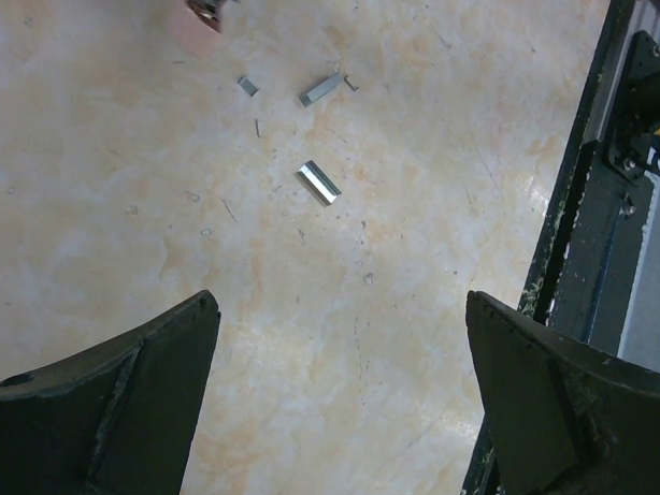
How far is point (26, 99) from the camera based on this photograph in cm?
24.6

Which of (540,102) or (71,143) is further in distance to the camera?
(540,102)

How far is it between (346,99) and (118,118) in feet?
0.548

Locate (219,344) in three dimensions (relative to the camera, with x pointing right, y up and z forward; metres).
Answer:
(-0.074, -0.065, 0.283)

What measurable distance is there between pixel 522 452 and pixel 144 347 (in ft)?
0.309

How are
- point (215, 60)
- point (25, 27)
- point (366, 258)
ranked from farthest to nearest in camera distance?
point (366, 258) > point (215, 60) > point (25, 27)

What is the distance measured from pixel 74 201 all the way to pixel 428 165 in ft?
0.884

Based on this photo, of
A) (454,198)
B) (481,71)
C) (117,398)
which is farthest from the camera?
(481,71)

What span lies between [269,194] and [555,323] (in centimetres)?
32.1

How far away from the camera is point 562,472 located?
8.2 centimetres

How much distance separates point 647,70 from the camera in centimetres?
51.3

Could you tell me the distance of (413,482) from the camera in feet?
1.116

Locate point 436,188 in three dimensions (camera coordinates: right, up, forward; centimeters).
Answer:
(9.5, 5.2, 37.1)

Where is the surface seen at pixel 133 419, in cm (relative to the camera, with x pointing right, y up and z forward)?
(-4.2, -3.7, 9.0)

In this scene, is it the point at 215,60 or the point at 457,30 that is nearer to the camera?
the point at 215,60

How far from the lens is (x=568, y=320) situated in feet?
1.413

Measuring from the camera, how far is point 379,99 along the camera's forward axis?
0.351 m

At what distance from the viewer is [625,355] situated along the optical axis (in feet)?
1.508

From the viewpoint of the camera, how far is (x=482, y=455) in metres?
0.375

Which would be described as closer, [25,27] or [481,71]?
[25,27]

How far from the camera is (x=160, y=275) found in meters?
0.270

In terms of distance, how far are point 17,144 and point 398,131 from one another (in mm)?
266
